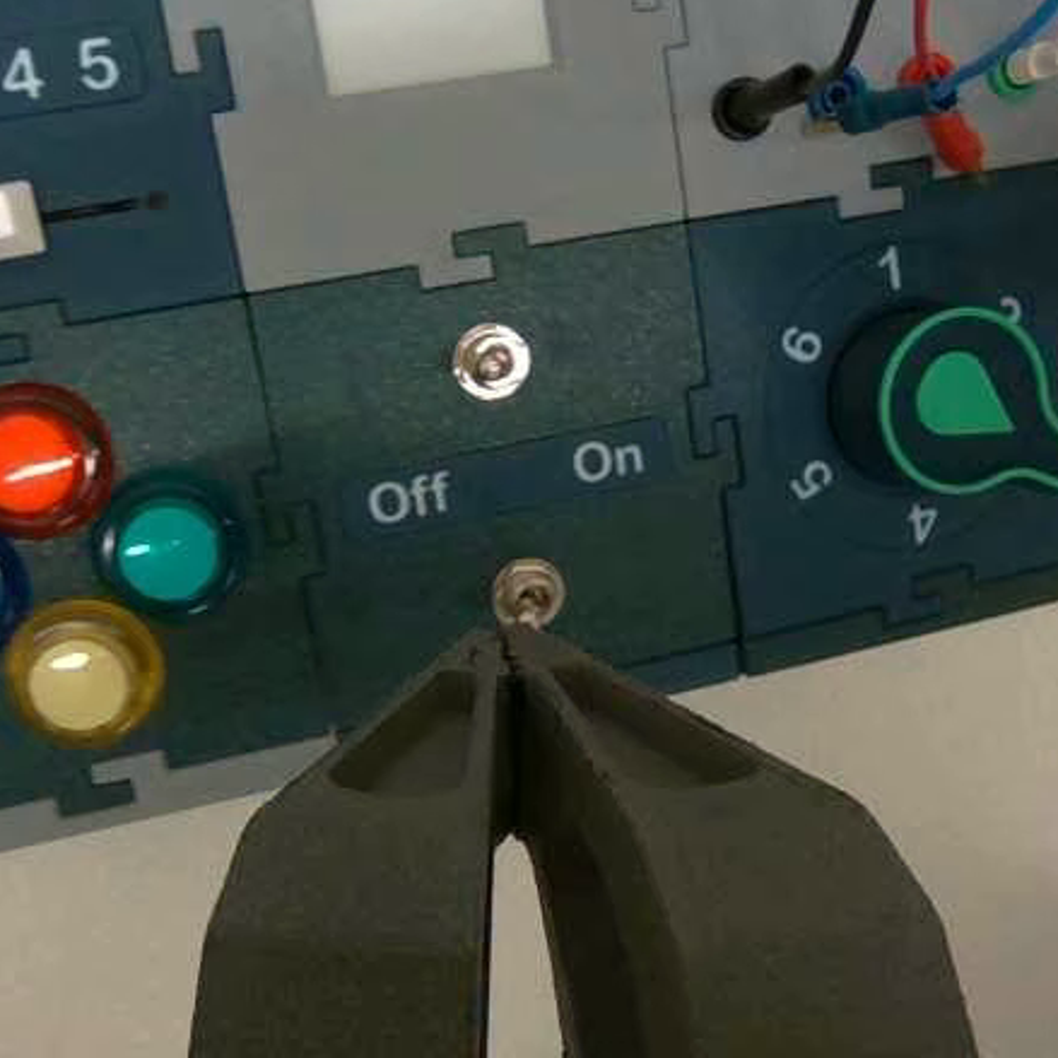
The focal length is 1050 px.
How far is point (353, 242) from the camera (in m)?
0.219
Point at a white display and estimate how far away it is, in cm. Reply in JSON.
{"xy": [430, 18], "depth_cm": 21.5}
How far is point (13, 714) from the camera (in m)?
0.222
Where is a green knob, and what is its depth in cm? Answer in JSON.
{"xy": [960, 406], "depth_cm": 22.6}
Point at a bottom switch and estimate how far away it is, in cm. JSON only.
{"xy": [524, 596], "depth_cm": 23.7}
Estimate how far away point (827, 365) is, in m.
0.241
